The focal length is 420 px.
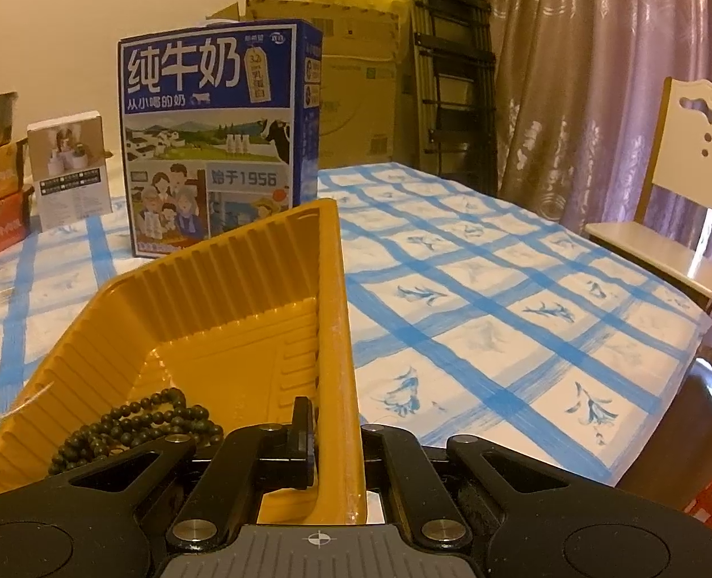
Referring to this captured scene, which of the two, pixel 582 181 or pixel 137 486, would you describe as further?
pixel 582 181

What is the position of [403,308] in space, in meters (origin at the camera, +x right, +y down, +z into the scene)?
(0.047, 0.020, 0.425)

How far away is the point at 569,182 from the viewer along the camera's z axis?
1488 mm

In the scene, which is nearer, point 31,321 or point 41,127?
point 31,321

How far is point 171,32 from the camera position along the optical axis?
367 mm

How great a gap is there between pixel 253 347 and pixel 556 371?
259 millimetres

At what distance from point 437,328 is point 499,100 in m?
1.626

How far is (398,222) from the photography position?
0.664 meters

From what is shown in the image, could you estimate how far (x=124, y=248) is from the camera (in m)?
0.514

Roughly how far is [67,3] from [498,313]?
132.8 centimetres

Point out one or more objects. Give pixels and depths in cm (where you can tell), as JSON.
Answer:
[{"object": "dark bead necklace", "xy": [138, 425]}, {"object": "small white box", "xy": [69, 168], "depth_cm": 56.2}, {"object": "white chair", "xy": [689, 186]}, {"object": "yellow plastic tray", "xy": [206, 299], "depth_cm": 28.3}, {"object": "blue milk carton box", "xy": [217, 140], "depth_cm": 41.8}]

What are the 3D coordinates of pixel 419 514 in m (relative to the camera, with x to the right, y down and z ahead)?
(0.011, 0.035, 0.060)

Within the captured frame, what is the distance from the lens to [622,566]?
0.042 m

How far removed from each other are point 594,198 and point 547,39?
648mm

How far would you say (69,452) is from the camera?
0.533 ft

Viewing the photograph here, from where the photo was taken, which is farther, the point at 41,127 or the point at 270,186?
the point at 41,127

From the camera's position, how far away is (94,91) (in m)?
0.970

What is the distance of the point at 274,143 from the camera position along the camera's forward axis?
414 mm
